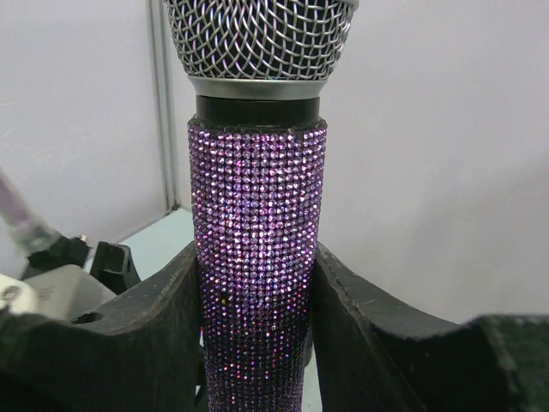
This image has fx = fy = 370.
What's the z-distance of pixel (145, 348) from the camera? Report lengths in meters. 0.065 m
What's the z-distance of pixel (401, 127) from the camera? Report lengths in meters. 0.577 m
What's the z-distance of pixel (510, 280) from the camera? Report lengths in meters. 0.583 m
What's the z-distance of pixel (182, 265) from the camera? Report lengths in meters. 0.111 m
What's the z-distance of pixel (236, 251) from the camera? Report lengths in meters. 0.101 m
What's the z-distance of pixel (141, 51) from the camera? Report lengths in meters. 0.755 m
